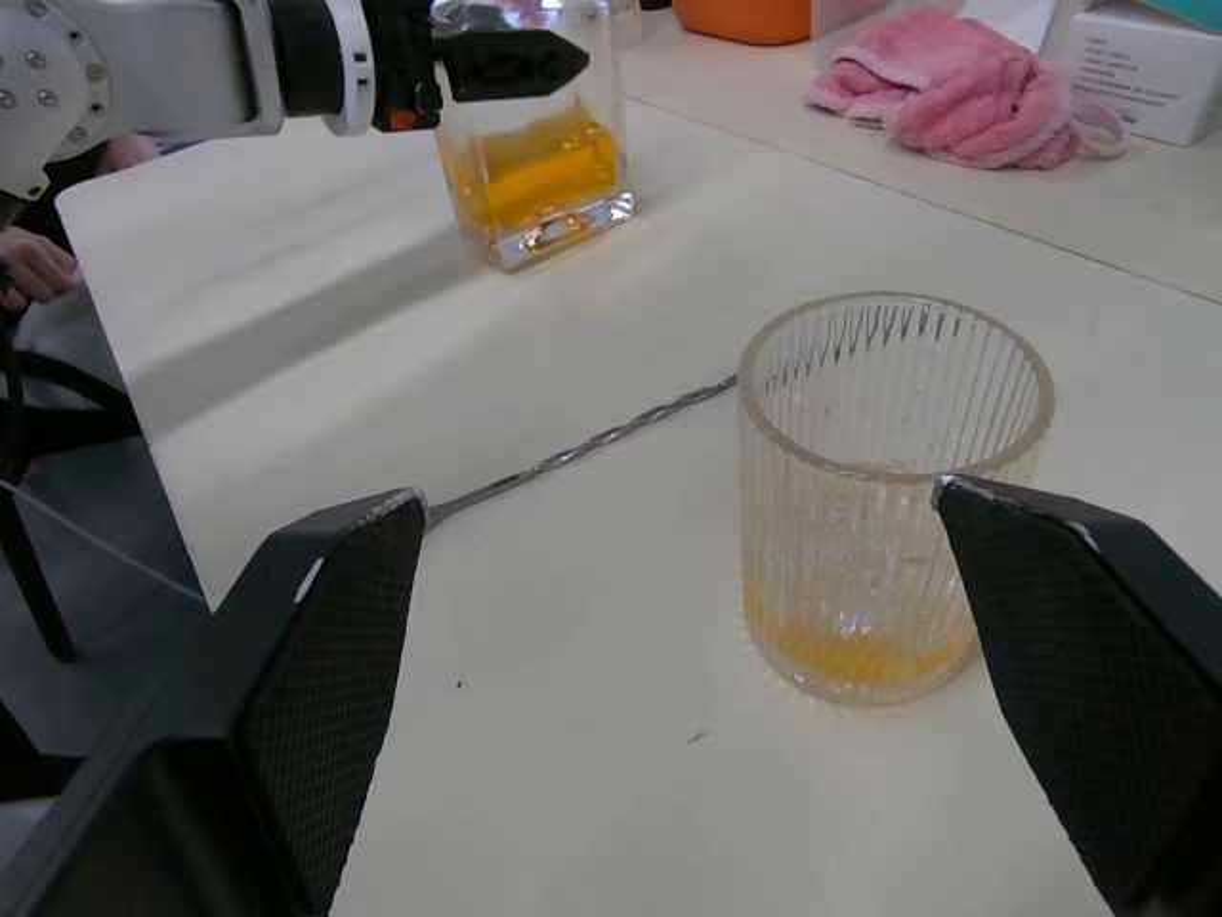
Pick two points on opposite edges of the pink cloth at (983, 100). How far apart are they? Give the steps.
Physical size ≈ 17.6 cm
Endpoints: (852, 44), (1113, 156)
Size in pixels = √((1113 - 852)² + (156 - 44)²) = 284 px
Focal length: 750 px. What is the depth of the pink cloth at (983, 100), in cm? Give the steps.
Depth = focal length × physical size / size in pixels = 750 × 17.6 / 284 = 46.5 cm
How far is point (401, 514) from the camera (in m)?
0.091
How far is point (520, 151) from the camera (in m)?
0.381
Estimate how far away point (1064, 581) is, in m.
0.075
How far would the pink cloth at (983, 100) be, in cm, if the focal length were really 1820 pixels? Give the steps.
Depth = focal length × physical size / size in pixels = 1820 × 17.6 / 284 = 112.8 cm
